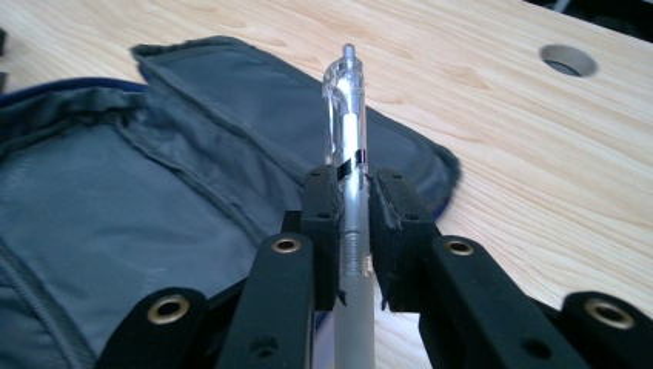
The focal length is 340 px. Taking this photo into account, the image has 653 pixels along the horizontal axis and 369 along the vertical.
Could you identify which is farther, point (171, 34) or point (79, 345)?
point (171, 34)

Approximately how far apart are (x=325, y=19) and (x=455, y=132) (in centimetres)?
17.1

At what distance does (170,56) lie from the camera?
228 mm

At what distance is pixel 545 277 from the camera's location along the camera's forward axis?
18.0cm

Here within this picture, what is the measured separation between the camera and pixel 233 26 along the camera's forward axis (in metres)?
0.30

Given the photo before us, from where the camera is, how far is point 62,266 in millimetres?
160

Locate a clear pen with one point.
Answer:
(348,145)

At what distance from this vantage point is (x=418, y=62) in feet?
0.94

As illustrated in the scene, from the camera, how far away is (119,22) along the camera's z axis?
0.30m

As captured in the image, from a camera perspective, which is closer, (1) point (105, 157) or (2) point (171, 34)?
(1) point (105, 157)

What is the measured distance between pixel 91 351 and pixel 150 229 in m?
0.06

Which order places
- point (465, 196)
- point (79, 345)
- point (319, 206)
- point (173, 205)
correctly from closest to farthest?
point (319, 206) < point (79, 345) < point (173, 205) < point (465, 196)

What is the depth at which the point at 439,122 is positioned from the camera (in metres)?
0.24

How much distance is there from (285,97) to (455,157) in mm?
112

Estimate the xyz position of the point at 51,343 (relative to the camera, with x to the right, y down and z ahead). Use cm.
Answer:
(-11.8, 6.9, 14.3)

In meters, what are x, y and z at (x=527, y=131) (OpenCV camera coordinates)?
(0.148, -0.039, 0.245)

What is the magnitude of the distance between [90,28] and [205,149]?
0.20 meters

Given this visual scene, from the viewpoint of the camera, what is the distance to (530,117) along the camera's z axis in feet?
0.83
